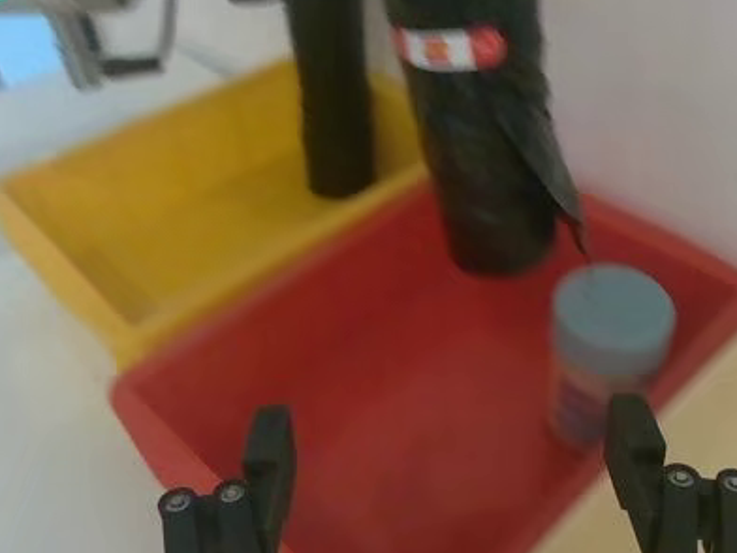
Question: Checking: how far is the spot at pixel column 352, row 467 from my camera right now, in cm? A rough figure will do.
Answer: 35 cm

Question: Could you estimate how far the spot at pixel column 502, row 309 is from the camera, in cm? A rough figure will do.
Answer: 42 cm

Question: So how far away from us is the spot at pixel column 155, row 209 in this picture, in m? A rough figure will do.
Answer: 0.51 m

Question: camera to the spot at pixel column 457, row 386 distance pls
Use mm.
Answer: 383 mm

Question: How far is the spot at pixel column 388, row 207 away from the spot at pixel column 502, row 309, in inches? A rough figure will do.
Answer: 4 in

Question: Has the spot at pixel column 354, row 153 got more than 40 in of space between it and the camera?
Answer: no

